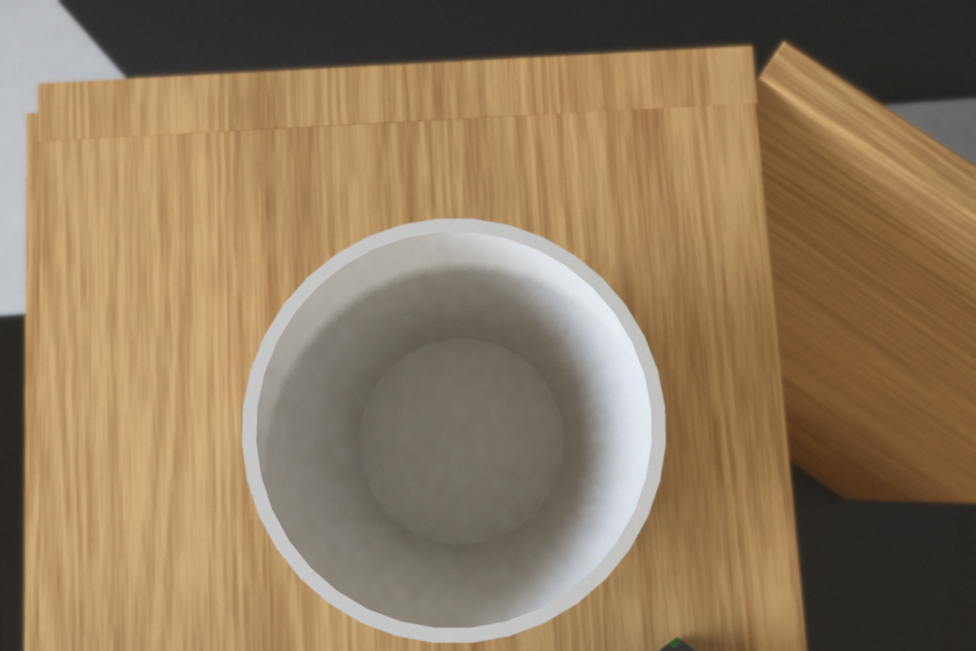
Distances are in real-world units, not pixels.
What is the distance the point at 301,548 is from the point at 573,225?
132 millimetres

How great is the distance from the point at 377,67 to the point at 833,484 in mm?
572

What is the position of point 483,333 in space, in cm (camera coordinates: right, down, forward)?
(-0.1, 0.2, 30.7)

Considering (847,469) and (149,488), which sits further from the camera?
(847,469)

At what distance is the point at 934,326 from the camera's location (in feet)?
1.36

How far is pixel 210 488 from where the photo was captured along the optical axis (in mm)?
311

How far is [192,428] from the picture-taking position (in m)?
0.31

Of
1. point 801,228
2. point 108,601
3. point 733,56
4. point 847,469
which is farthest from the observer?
point 847,469

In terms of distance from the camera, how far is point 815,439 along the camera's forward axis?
70.3cm

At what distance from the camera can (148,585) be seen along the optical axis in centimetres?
30.7

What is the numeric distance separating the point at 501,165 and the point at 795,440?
0.48 meters

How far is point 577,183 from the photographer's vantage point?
1.062ft

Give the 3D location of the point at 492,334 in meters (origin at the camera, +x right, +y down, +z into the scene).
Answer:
(0.001, 0.002, 0.305)

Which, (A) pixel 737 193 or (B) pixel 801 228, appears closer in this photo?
(A) pixel 737 193

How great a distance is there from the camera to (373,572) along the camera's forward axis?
254 millimetres

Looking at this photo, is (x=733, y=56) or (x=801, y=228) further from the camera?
(x=801, y=228)

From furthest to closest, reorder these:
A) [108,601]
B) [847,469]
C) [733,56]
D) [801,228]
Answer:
[847,469] > [801,228] > [733,56] > [108,601]

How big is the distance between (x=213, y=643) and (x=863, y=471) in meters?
0.50

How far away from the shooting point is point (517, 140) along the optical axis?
1.068ft

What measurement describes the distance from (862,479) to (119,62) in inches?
34.97

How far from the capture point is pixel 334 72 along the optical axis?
32.8 centimetres

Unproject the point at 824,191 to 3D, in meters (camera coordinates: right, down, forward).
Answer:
(0.111, -0.044, 0.370)

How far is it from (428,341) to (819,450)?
1.571 feet
